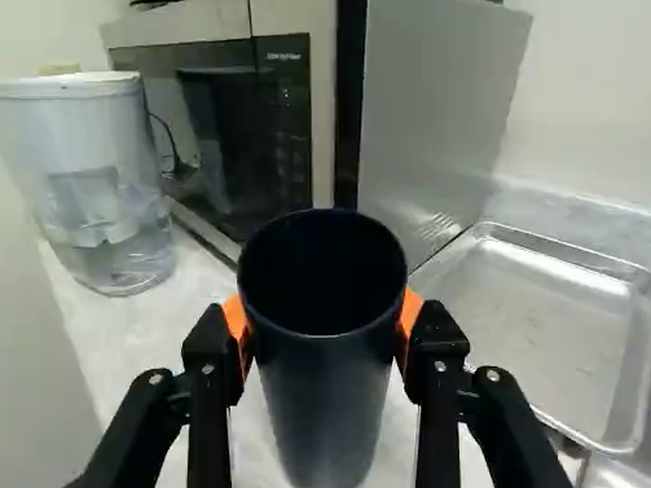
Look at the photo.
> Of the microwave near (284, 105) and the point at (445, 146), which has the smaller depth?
the microwave near (284, 105)
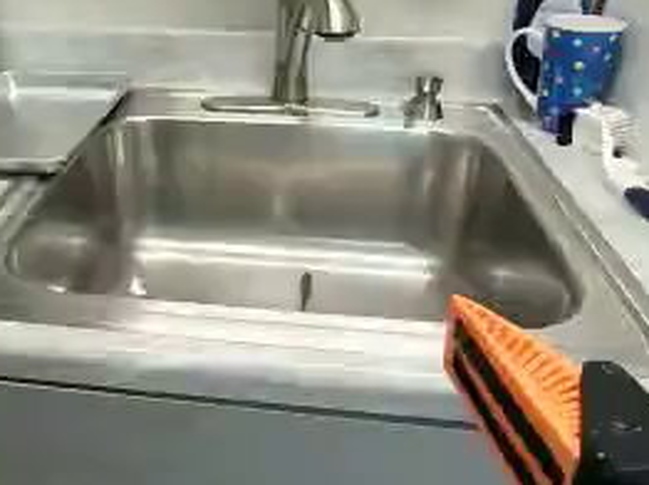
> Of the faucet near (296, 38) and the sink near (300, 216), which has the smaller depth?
the faucet
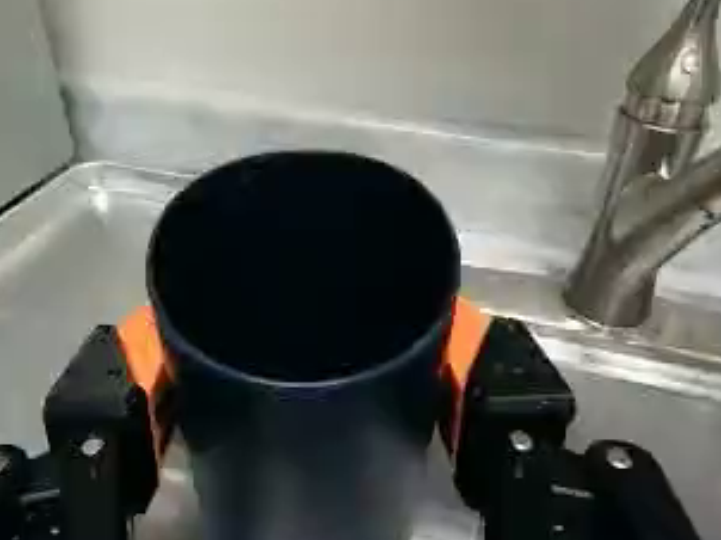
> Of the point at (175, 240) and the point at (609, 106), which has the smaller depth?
the point at (175, 240)
